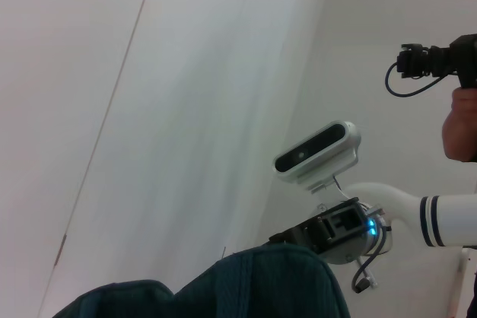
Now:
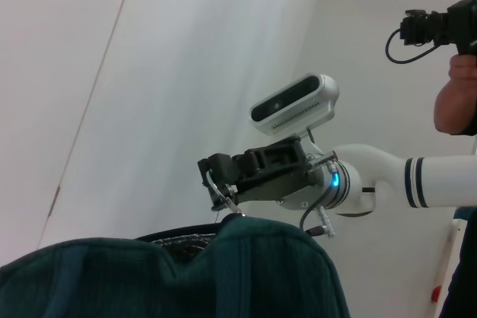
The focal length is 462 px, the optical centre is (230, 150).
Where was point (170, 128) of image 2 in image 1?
[175, 167]
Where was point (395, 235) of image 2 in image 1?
[405, 267]
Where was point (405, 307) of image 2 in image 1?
out of view
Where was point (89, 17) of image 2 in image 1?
[95, 64]
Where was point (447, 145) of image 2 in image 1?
[452, 174]
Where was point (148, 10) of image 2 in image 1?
[153, 53]
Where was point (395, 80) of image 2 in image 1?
[397, 109]
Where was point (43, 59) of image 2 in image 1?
[50, 108]
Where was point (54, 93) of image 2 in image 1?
[60, 141]
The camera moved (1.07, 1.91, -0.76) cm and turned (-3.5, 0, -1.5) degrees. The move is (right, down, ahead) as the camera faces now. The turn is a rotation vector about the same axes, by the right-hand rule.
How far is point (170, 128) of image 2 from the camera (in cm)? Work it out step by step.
Match in image 1: (175, 167)
Lens distortion: small
With the camera's turn undone = (175, 167) rotated by (3.5, 0, 1.5) degrees = (175, 137)
Disparity in y = 137 - 128 = 9 px, too small to triangulate
Depth ~ 92.5 cm
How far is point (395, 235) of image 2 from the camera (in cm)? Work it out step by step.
Match in image 1: (405, 267)
Lens distortion: small
With the camera's turn undone = (405, 267) rotated by (3.5, 0, 1.5) degrees = (400, 242)
Disparity in y = 242 - 235 = 7 px, too small to triangulate
Depth ~ 160.9 cm
